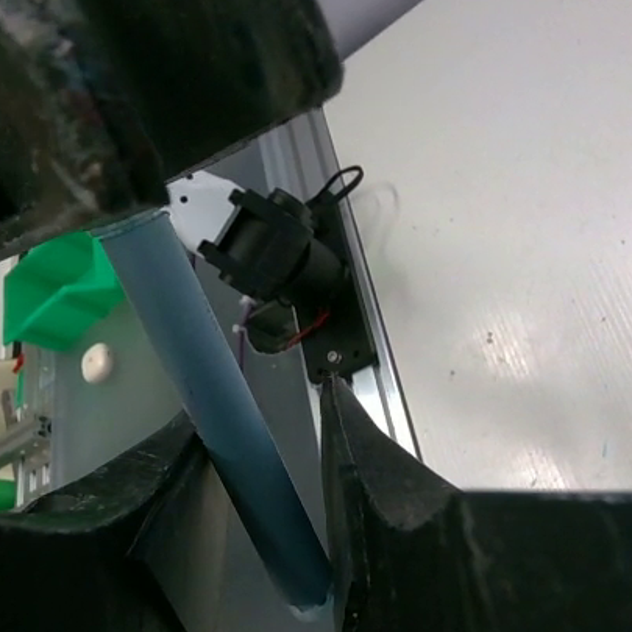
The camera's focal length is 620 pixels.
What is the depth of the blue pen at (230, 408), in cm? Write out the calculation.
True size ≈ 1.0 cm
Endpoints: (196, 424), (252, 398)
Size in pixels = sqrt((252 - 196)^2 + (424 - 398)^2) = 62 px
Distance from the camera = focal length * true size / size in pixels = 620 * 1.0 / 62 = 10.0 cm
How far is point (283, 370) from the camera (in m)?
0.608
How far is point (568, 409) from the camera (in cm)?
42.9
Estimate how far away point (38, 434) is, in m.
0.818
